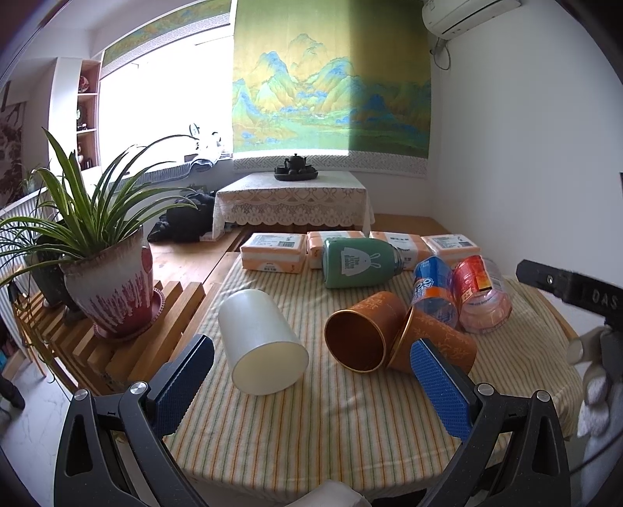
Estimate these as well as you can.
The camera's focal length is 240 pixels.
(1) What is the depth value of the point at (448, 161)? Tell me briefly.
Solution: The distance between the lens and the point at (448, 161) is 140.2 centimetres.
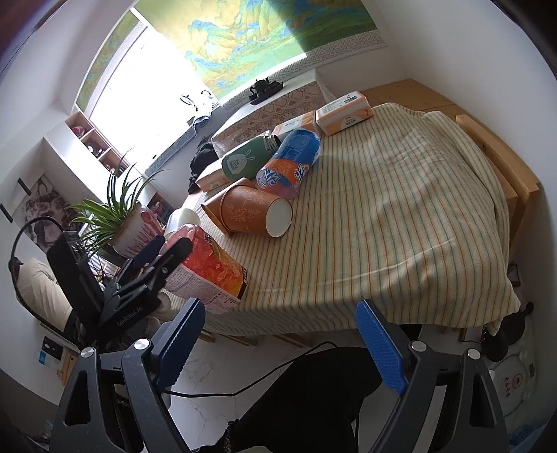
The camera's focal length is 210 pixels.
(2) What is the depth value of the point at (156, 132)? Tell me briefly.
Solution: The distance between the lens and the point at (156, 132) is 246.0 centimetres.
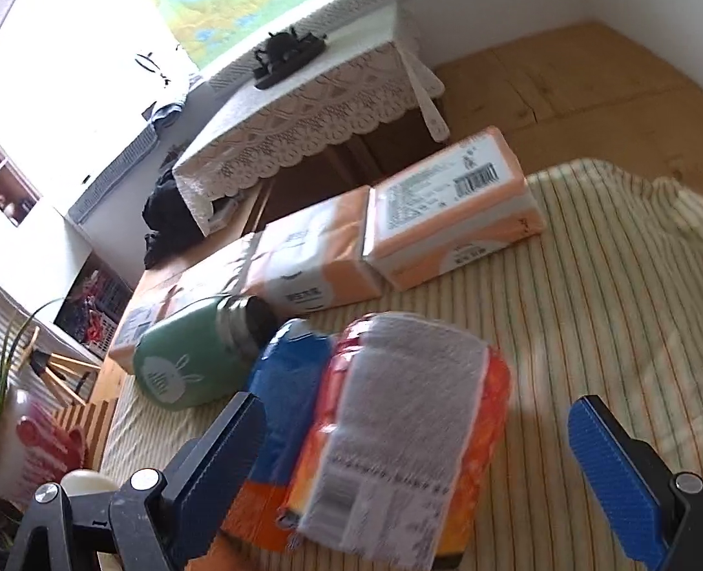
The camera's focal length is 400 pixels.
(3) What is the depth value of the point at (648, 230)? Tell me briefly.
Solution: The distance between the lens and the point at (648, 230) is 20.3 centimetres.
